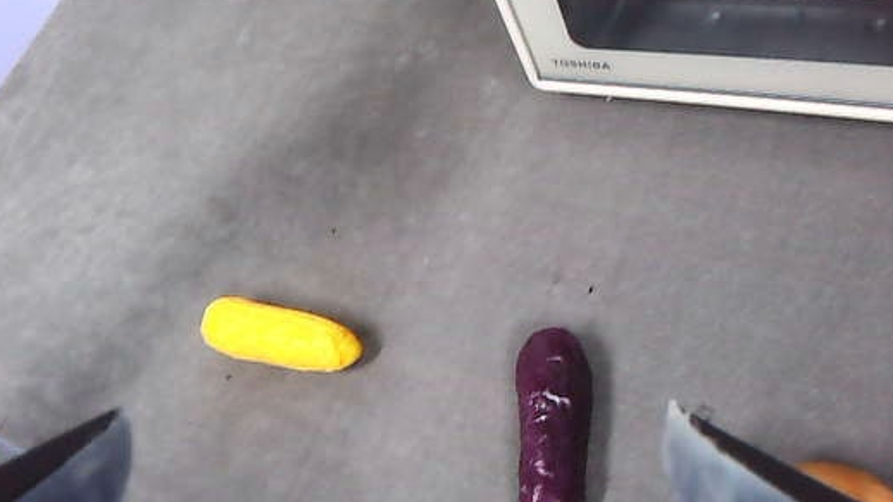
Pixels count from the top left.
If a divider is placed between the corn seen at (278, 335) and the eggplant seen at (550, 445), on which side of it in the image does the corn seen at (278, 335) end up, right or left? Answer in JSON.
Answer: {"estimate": "left"}
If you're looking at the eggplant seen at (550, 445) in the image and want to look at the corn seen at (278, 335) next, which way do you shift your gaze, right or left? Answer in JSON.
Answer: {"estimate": "left"}
